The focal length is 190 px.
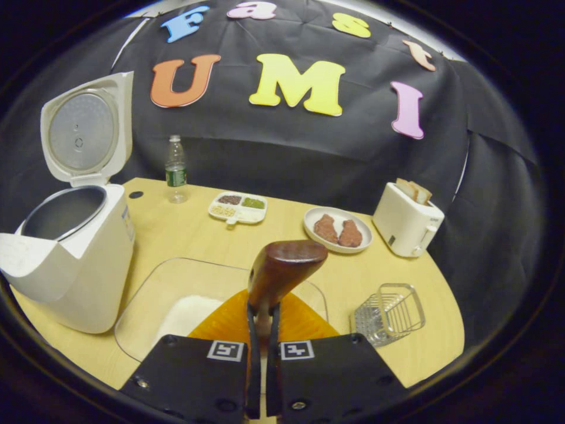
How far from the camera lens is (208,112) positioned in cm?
59.0

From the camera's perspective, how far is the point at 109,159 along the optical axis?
208 millimetres

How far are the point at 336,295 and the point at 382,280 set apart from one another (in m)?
0.135

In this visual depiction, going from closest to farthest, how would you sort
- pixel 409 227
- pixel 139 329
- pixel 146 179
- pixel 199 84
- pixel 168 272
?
pixel 139 329
pixel 168 272
pixel 409 227
pixel 199 84
pixel 146 179

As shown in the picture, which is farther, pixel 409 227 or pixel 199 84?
pixel 199 84

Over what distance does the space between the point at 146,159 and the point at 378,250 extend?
0.941 metres

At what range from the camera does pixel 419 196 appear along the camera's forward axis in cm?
45.9

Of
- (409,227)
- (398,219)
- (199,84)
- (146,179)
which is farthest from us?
(146,179)

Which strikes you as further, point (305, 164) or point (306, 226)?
point (305, 164)

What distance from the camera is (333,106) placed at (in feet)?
1.961

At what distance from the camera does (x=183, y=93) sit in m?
0.527

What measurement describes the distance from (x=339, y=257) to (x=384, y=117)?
25.54 inches

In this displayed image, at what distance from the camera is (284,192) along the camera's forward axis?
753mm

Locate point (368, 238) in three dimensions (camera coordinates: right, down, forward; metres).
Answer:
(0.241, 0.080, 0.480)

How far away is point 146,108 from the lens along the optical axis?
0.517m

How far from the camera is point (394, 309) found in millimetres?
282

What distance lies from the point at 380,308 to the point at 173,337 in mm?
241

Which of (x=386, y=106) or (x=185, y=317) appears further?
(x=386, y=106)

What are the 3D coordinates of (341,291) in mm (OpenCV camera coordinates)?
(119, 172, 326)

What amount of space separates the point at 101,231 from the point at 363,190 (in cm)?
82.8

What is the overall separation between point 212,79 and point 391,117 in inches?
28.97

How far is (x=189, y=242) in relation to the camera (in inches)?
14.68

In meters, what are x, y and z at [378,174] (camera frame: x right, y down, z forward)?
(0.408, -0.180, 0.707)
